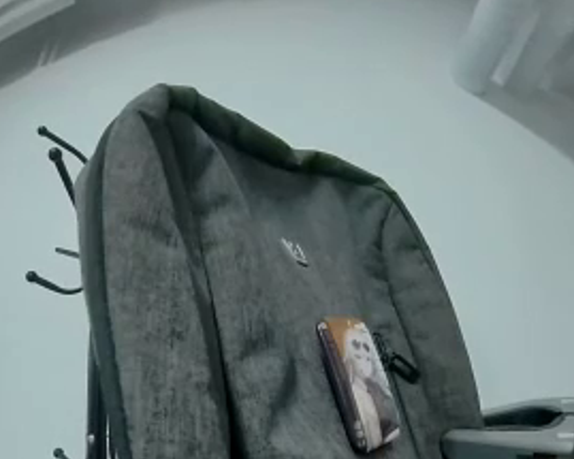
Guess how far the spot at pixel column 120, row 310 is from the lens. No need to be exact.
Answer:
3 inches
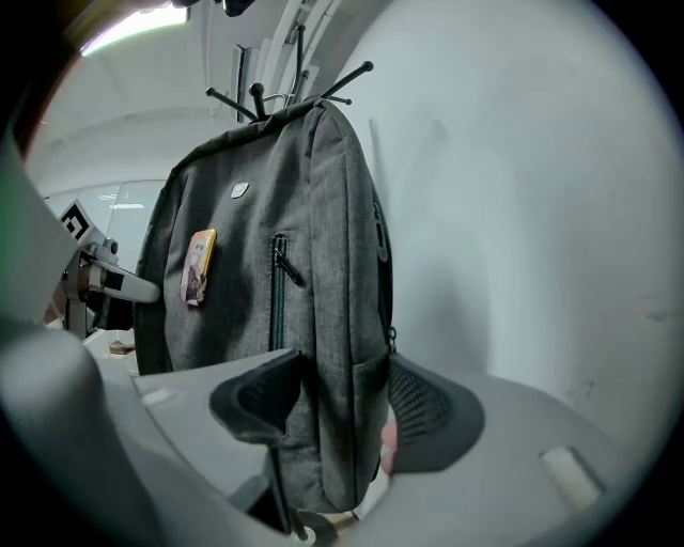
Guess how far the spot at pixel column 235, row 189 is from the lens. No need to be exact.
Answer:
5 inches
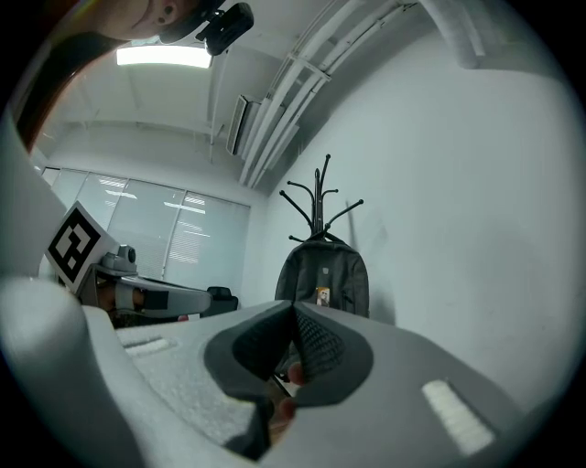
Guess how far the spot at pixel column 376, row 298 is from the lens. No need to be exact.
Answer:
20 inches
